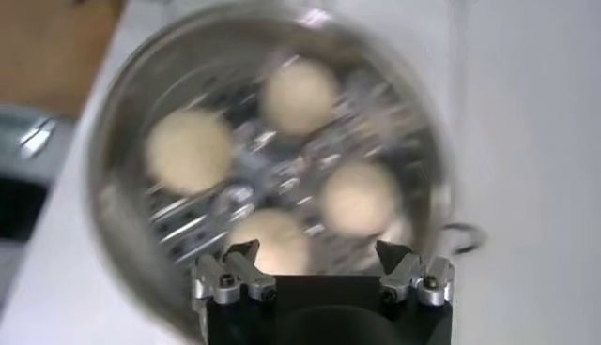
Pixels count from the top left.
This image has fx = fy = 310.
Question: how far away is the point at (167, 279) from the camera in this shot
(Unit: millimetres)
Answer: 261 mm

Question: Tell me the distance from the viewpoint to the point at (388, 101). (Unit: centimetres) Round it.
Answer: 31 cm

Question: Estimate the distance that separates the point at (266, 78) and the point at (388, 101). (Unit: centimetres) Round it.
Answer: 13 cm

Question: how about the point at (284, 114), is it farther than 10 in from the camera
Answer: Yes

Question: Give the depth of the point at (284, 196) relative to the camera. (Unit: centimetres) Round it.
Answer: 31 cm

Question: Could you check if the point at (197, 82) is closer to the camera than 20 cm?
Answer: No

